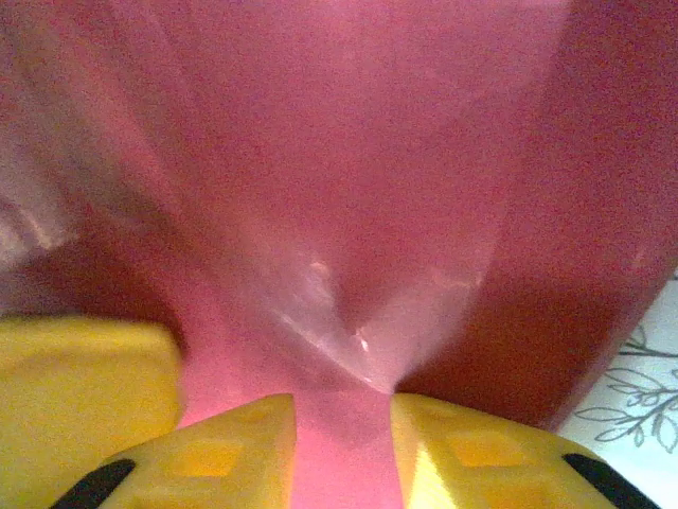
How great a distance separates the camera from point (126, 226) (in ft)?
0.388

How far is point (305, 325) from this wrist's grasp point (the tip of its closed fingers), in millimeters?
23

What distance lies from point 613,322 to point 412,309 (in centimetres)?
3.4

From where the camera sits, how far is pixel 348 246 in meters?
0.084

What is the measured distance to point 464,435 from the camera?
0.233 ft

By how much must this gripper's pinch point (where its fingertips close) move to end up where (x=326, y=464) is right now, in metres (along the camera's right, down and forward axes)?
(-0.006, 0.029, 0.034)

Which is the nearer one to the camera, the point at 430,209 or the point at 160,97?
the point at 430,209

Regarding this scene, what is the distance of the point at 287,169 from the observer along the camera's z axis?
0.083 meters

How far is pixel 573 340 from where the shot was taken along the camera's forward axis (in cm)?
6.8

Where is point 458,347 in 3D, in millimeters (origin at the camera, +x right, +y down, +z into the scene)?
(23, 18, 81)

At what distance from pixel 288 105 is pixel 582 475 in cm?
7.5

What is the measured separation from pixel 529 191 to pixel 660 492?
5.9 centimetres

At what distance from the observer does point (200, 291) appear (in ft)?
0.381

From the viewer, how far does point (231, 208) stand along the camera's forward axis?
96 millimetres

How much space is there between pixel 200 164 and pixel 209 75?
0.81 inches

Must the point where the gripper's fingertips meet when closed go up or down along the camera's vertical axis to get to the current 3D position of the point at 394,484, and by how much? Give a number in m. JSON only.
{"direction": "down", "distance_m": 0.028}

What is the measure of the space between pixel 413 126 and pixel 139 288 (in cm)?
10.1

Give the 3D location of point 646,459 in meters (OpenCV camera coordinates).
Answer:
(0.052, 0.035, 0.070)

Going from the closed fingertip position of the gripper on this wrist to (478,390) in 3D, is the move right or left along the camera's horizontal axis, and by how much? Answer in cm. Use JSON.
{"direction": "right", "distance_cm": 2.6}

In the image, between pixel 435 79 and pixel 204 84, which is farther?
pixel 204 84

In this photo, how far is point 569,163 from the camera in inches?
2.22

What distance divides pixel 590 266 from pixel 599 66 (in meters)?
0.028

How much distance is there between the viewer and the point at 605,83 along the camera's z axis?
1.98 inches

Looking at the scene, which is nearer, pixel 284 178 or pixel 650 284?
pixel 650 284

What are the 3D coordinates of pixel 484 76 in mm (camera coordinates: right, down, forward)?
(20, -25, 58)
